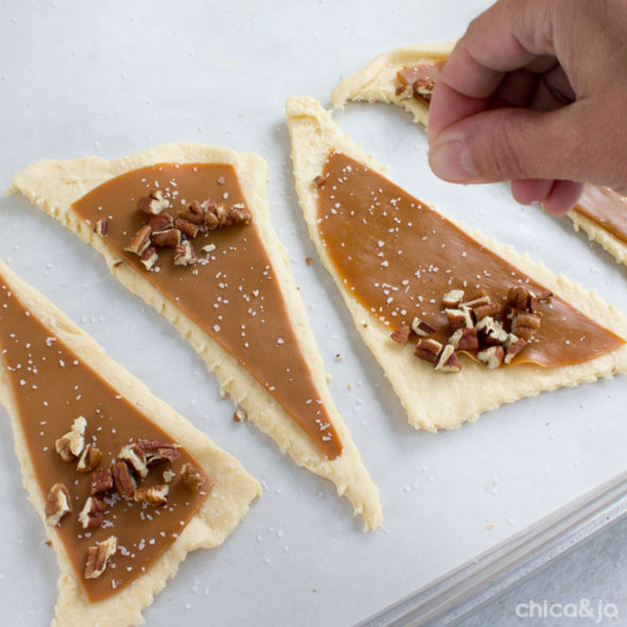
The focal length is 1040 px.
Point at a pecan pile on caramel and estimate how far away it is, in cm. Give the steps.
Pixel: (478, 328)
Endpoints: (393, 339), (548, 301)
Span in pixels = √((548 - 393)² + (339 - 301)²) = 160 px
Physical span ≈ 5.3 cm
Distance from the camera = focal length · physical span / span in pixels = 1040 · 5.3 / 160 = 34.5 cm
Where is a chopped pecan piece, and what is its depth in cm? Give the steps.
Pixel: (56, 504)
Endpoints: (51, 526), (62, 484)
Span in pixels = √((62 - 51)² + (526 - 484)²) = 43 px
Physical span ≈ 1.3 cm
Distance from the camera = focal length · physical span / span in pixels = 1040 · 1.3 / 43 = 31.4 cm
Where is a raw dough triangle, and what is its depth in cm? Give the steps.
Pixel: (226, 367)
Endpoints: (92, 156), (379, 523)
Span in pixels = √((379 - 92)² + (523 - 156)²) = 466 px
Physical span ≈ 15.7 cm
Distance from the camera = focal length · physical span / span in pixels = 1040 · 15.7 / 466 = 35.0 cm
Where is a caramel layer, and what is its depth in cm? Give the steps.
Pixel: (219, 283)
Endpoints: (134, 170), (340, 453)
Span in pixels = √((340 - 134)² + (453 - 170)²) = 350 px
Physical span ≈ 11.7 cm
Distance from the camera = focal length · physical span / span in pixels = 1040 · 11.7 / 350 = 34.8 cm
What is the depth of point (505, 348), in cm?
34.4
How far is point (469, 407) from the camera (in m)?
0.340
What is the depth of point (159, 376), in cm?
34.3
